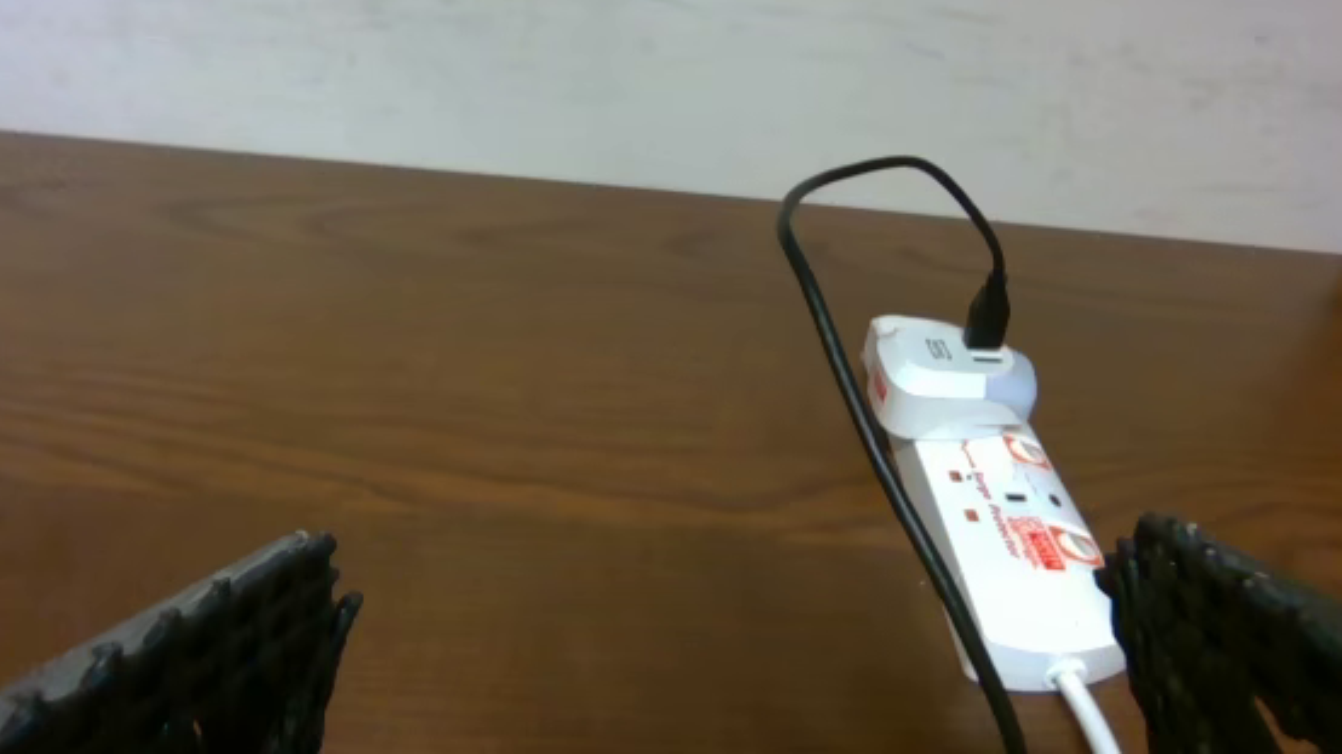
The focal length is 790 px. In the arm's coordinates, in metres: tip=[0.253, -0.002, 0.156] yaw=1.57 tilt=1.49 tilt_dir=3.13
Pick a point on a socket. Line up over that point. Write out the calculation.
Socket: at (1016, 524)
Where the gripper would land: below the picture
Gap right in the picture ~ 0.136 m
Gap up in the picture ~ 0.166 m
Picture right, in the arm's axes = (cos(yaw), sin(yaw)) = (cos(1.57), sin(1.57)) = (0.001, 1.000)
Picture up, in the arm's axes = (-sin(yaw), cos(yaw)) = (-1.000, 0.001)
Move = gap right * picture right + gap up * picture up = 0.136 * (0.001, 1.000) + 0.166 * (-1.000, 0.001) = (-0.166, 0.136) m
New position = tip + move = (0.253, -0.002) + (-0.166, 0.136) = (0.087, 0.134) m
Length of the move = sqrt((-0.166)**2 + 0.136**2) = 0.215 m
Already lined up (within 0.02 m)? 0.215 >= 0.02, so no
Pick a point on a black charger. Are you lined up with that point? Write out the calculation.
Black charger: at (987, 316)
Where the gripper would land: below the picture
Gap right in the picture ~ 0.135 m
Gap up in the picture ~ 0.244 m
Picture right, in the arm's axes = (cos(yaw), sin(yaw)) = (cos(1.57), sin(1.57)) = (0.001, 1.000)
Picture up, in the arm's axes = (-sin(yaw), cos(yaw)) = (-1.000, 0.001)
Move = gap right * picture right + gap up * picture up = 0.135 * (0.001, 1.000) + 0.244 * (-1.000, 0.001) = (-0.244, 0.135) m
New position = tip + move = (0.253, -0.002) + (-0.244, 0.135) = (0.009, 0.133) m
Length of the move = sqrt((-0.244)**2 + 0.135**2) = 0.279 m
Lined up (within 0.02 m)? 0.279 >= 0.02, so no
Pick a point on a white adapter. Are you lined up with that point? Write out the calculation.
White adapter: at (943, 374)
Where the gripper would land: below the picture
Gap right in the picture ~ 0.113 m
Gap up in the picture ~ 0.222 m
Picture right, in the arm's axes = (cos(yaw), sin(yaw)) = (cos(1.57), sin(1.57)) = (0.001, 1.000)
Picture up, in the arm's axes = (-sin(yaw), cos(yaw)) = (-1.000, 0.001)
Move = gap right * picture right + gap up * picture up = 0.113 * (0.001, 1.000) + 0.222 * (-1.000, 0.001) = (-0.222, 0.113) m
New position = tip + move = (0.253, -0.002) + (-0.222, 0.113) = (0.031, 0.111) m
Length of the move = sqrt((-0.222)**2 + 0.113**2) = 0.249 m
Lined up (within 0.02 m)? 0.249 >= 0.02, so no
